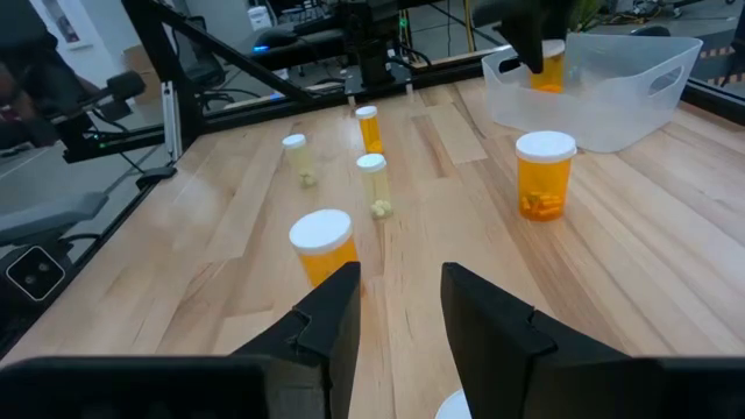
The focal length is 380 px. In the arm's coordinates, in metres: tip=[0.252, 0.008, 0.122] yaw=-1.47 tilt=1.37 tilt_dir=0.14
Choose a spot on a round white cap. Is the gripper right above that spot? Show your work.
Round white cap: pixel (370, 162)
Where the gripper would land: below the picture
Offset right in the picture ≈ -0.027 m
Offset up in the picture ≈ 0.235 m
Picture right, in the arm's axes = (cos(yaw), sin(yaw)) = (cos(-1.47), sin(-1.47)) = (0.101, -0.995)
Picture up, in the arm's axes = (-sin(yaw), cos(yaw)) = (0.995, 0.101)
Move = offset right * picture right + offset up * picture up = -0.027 * (0.101, -0.995) + 0.235 * (0.995, 0.101) = (0.231, 0.051) m
Goal = tip + move = (0.252, 0.008) + (0.231, 0.051) = (0.483, 0.059) m
Distance to move = sqrt(0.231^2 + 0.051^2) = 0.237 m
Lined up (within 0.02 m)? 0.237 >= 0.02, so no
